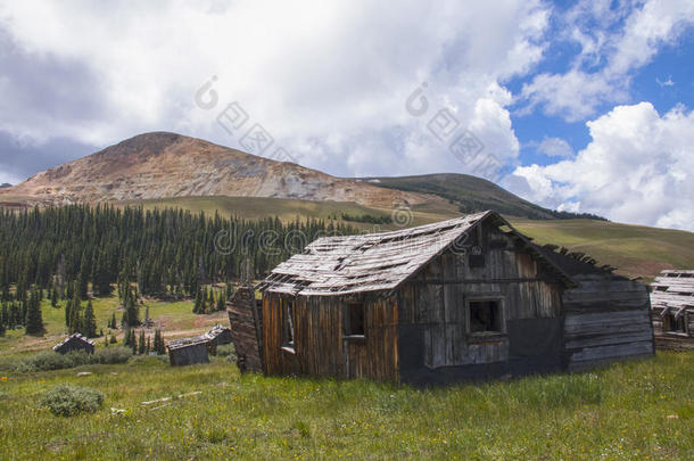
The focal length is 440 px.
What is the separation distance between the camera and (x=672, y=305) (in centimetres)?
1961

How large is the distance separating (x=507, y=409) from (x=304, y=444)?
172 inches

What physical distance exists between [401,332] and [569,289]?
699 centimetres

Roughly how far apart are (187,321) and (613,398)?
6246cm

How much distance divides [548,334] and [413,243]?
17.0ft

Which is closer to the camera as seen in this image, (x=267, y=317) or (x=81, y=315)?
(x=267, y=317)

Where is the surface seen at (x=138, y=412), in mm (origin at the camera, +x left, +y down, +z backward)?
(5032, 4388, -10617)

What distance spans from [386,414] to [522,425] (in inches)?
106

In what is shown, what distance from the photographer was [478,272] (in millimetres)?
13461

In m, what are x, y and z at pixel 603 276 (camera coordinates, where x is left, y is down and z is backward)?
(-9.51, 1.69, -16.33)

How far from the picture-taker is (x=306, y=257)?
1861 cm

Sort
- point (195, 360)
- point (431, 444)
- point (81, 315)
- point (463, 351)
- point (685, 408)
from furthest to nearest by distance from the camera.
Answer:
point (81, 315)
point (195, 360)
point (463, 351)
point (685, 408)
point (431, 444)

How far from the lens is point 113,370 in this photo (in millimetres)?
26547

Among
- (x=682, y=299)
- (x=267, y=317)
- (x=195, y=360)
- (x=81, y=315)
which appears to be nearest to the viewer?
(x=267, y=317)

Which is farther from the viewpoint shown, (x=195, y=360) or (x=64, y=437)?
(x=195, y=360)

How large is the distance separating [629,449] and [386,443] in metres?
3.80

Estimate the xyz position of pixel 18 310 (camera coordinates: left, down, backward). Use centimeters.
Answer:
(4983, 1209, -6688)

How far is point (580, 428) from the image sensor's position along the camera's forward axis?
307 inches

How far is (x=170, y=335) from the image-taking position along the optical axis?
55.8m

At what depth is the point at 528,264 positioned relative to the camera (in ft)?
46.4

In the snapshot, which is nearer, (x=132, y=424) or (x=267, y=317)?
(x=132, y=424)

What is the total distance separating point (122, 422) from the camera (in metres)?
9.55

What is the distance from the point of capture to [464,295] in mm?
13133
